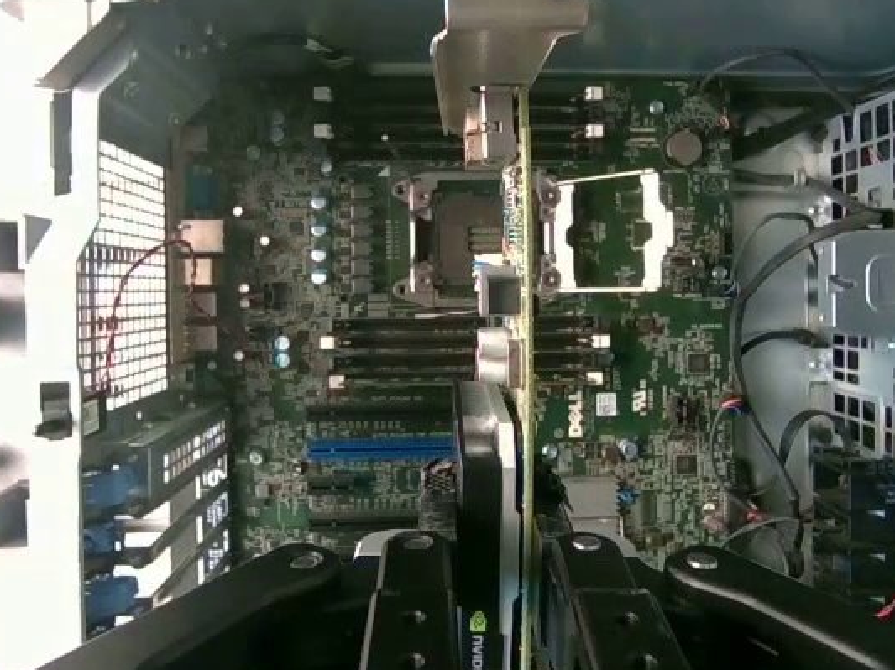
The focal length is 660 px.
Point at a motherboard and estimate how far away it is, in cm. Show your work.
Position in the image: (363, 232)
Edge pixels: (221, 316), (726, 321)
Size in the image = √((726 − 221)² + (321 − 316)²) = 505 px
Actual size ≈ 28.5 cm
Depth = focal length × actual size ÷ size in the image = 660 × 28.5 ÷ 505 = 37.2 cm
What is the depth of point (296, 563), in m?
0.098
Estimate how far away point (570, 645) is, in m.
0.088
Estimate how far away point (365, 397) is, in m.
0.371
